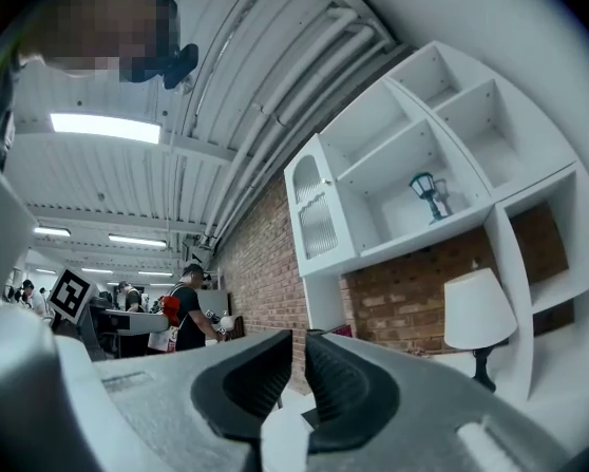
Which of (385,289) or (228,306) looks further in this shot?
(228,306)

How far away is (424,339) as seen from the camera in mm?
480

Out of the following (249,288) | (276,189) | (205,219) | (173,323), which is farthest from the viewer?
(205,219)

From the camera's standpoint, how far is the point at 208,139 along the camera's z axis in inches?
63.02

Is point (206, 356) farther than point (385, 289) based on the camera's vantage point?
No

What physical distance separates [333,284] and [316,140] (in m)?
0.733

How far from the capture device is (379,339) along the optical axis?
63.9cm

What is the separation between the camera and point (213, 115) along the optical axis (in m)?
1.357

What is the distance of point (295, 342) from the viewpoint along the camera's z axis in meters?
1.120

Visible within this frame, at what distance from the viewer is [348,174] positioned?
23.25 inches

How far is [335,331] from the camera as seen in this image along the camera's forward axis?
0.635 metres

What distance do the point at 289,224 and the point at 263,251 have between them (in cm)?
51.9

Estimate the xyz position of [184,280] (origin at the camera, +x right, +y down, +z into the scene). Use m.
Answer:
(-1.145, 0.442, 1.426)

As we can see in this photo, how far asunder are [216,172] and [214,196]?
1.818ft

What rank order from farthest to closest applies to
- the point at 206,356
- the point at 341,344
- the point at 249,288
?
the point at 249,288
the point at 341,344
the point at 206,356

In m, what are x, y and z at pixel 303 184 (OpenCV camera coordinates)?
(0.044, -0.261, 0.785)

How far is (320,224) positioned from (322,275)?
0.802 feet

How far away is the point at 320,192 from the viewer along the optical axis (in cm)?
66.4

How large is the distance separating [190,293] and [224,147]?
5.460 feet

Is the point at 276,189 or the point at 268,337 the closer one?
the point at 268,337

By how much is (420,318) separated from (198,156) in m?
2.282

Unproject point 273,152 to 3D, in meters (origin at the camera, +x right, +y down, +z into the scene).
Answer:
(-0.215, -0.868, 1.565)

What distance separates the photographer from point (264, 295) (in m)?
1.595
